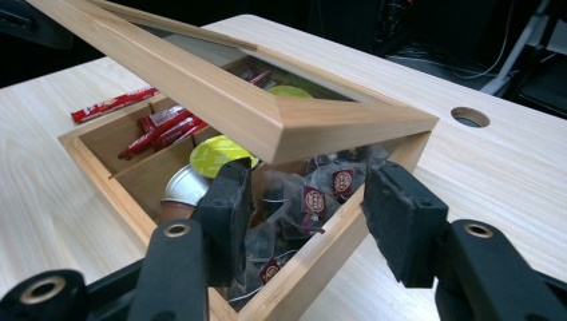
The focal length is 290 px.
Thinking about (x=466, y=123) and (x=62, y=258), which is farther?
(x=466, y=123)

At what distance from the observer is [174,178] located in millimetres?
236

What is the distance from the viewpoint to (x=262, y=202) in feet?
0.783

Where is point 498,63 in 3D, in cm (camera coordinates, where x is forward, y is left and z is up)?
(183.9, -137.3, 61.7)

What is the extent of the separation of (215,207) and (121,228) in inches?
9.40

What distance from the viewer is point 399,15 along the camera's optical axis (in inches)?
74.15

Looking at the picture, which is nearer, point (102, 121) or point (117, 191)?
point (117, 191)

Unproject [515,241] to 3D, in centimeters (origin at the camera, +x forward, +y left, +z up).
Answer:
(26.2, -21.2, -7.4)

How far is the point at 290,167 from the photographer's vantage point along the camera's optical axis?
25.0cm

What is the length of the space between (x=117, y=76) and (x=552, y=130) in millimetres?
644

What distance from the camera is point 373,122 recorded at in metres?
0.129

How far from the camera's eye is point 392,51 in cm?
202.8

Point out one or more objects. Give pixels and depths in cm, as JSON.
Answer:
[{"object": "yellow-topped capsule", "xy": [217, 157], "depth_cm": 21.6}, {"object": "loose red stick", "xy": [114, 102], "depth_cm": 39.6}]

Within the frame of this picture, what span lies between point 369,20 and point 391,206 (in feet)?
5.862

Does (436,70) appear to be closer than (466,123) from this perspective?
No

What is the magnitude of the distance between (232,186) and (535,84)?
120.2 cm

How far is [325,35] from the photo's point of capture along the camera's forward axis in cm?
176.6

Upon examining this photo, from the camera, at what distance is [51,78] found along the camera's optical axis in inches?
18.24
